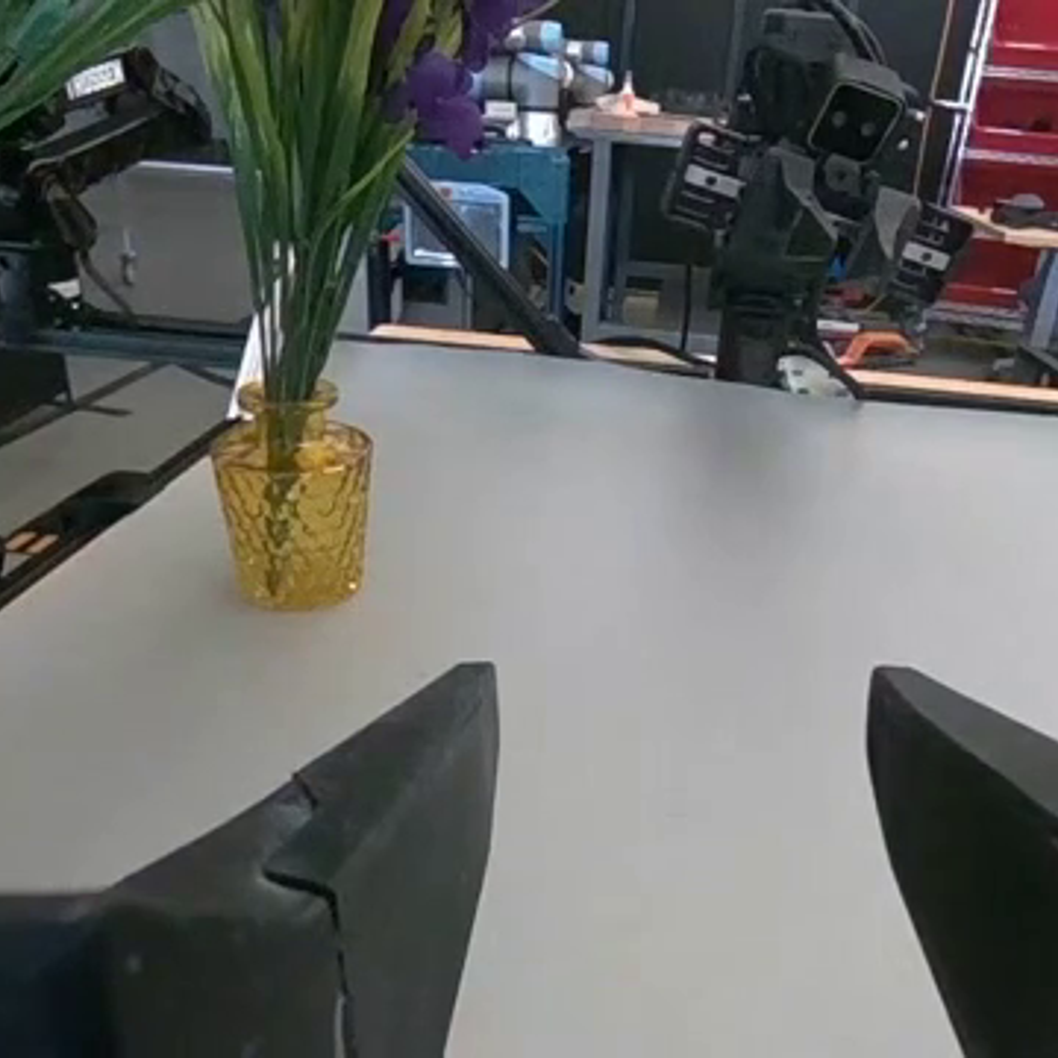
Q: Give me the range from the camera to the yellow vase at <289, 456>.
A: 434 mm
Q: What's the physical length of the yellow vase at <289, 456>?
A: 98 mm
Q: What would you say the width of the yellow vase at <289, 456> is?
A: 66 mm
